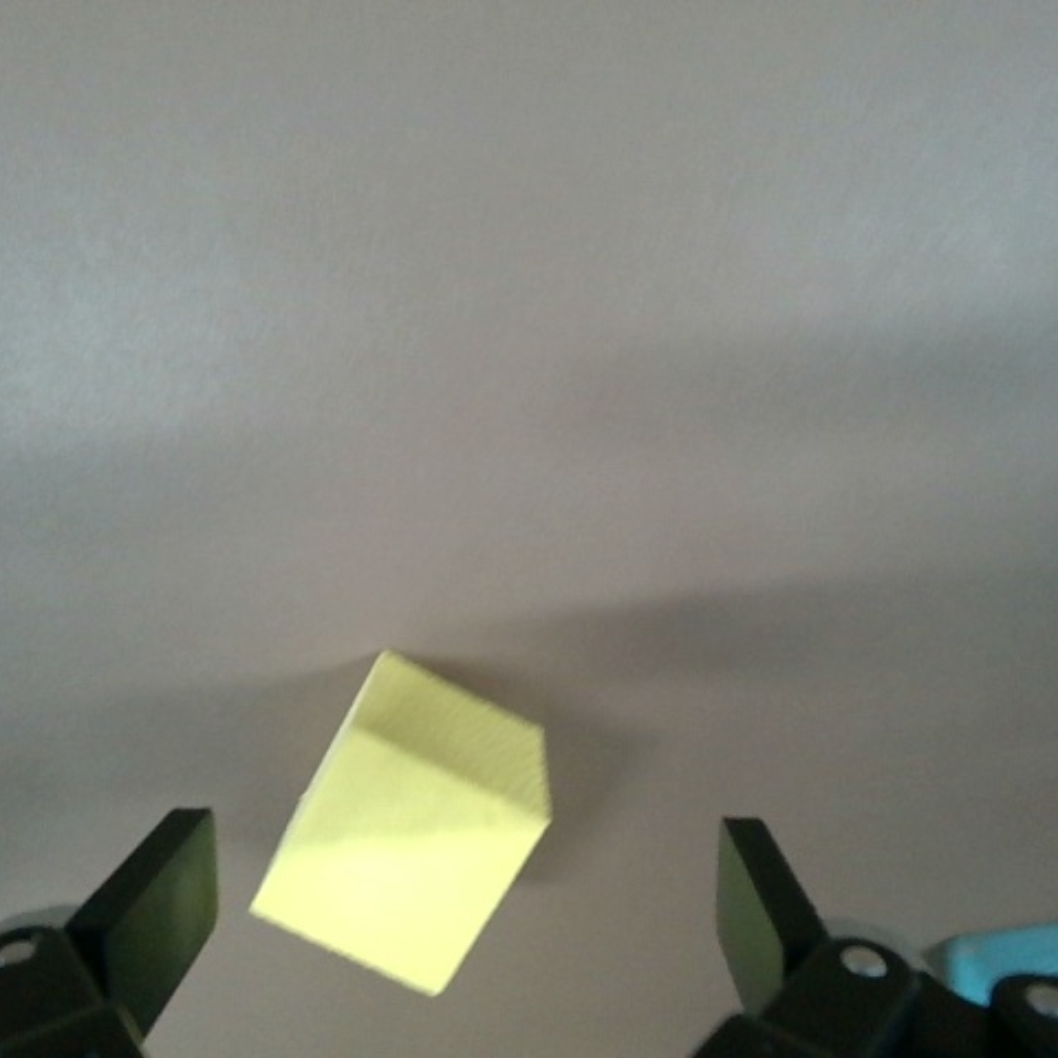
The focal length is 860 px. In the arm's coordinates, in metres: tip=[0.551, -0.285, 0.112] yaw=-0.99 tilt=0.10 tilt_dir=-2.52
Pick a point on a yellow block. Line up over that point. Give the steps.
Yellow block: pixel (419, 816)
Where the gripper would land: (489, 662)
Gap right in the picture ≈ -0.018 m
Gap up in the picture ≈ -0.023 m
Picture right, in the arm's axes = (cos(yaw), sin(yaw)) = (cos(-0.99), sin(-0.99)) = (0.549, -0.836)
Picture up, in the arm's axes = (-sin(yaw), cos(yaw)) = (0.836, 0.549)
Move = gap right · picture right + gap up · picture up = -0.018 · (0.549, -0.836) + (-0.023) · (0.836, 0.549) = (-0.029, 0.002) m
Target = tip + move = (0.551, -0.285) + (-0.029, 0.002) = (0.522, -0.283) m
Length of the move = √((-0.029)² + 0.002²) = 0.029 m
Lined up before moving (within 0.02 m)? 0.029 ≥ 0.02, so no
